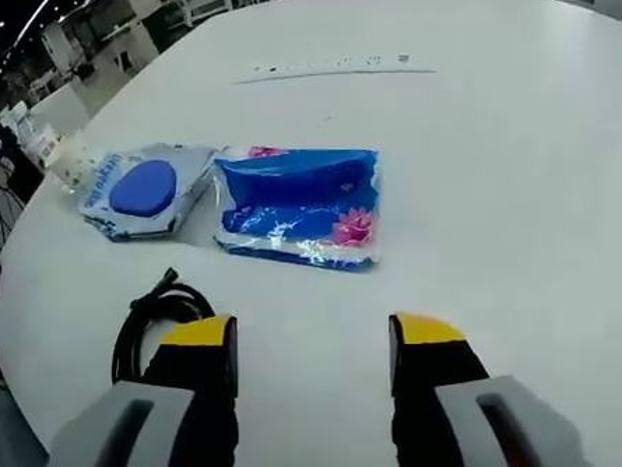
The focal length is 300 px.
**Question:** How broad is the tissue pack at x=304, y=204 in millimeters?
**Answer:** 80

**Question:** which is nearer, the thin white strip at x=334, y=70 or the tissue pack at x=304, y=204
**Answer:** tissue pack

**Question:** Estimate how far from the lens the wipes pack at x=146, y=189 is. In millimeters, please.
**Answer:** 285

